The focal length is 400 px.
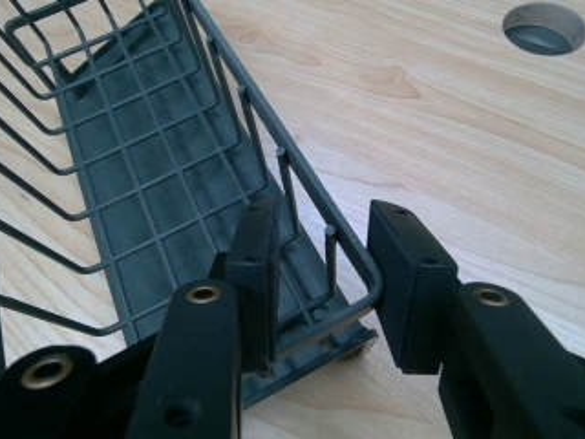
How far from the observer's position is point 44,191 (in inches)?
9.30

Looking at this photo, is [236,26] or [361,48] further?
[236,26]

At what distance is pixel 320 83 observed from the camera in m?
0.252

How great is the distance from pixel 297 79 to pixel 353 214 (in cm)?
10.4

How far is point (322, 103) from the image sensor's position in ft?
0.803

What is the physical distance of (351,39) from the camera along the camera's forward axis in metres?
0.267

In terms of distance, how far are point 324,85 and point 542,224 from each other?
0.146 metres

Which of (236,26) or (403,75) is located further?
(236,26)

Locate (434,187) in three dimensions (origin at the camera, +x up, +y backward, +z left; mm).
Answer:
(17, -211, -75)

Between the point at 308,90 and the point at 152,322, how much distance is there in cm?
16.4

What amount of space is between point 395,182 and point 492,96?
0.084 metres

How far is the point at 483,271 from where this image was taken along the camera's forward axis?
0.189 metres

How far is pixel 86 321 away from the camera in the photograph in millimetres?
198

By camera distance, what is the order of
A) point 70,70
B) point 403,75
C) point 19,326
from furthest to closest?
point 70,70 > point 403,75 > point 19,326

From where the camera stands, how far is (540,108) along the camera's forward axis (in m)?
0.227

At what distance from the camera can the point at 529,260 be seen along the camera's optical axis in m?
0.189

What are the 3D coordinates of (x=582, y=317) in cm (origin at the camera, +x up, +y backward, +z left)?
(-4.3, -17.5, -12.9)
